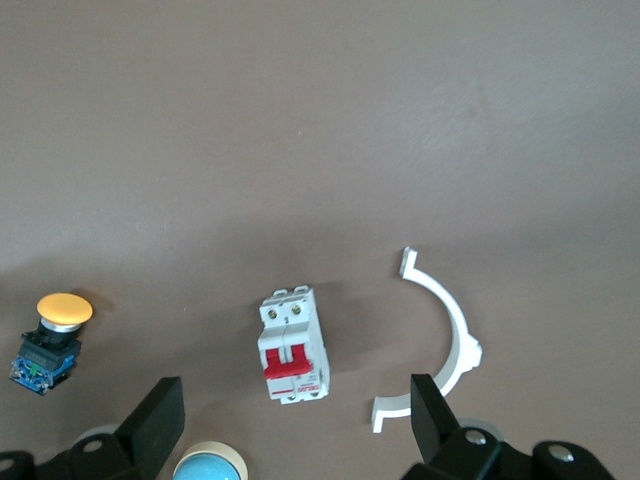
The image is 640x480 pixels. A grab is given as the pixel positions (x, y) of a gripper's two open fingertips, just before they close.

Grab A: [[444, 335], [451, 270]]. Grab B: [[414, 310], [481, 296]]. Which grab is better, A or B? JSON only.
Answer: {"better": "B", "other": "finger_hits_object"}

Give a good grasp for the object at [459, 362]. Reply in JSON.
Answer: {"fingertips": [[431, 313], [468, 300]]}

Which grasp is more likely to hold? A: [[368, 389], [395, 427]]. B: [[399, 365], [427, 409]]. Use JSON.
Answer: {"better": "A", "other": "misses"}

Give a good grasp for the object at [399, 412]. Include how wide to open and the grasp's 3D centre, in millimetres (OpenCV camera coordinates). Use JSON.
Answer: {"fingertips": [[371, 389], [398, 422]], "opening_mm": 38, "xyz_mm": [52, 138, 324]}

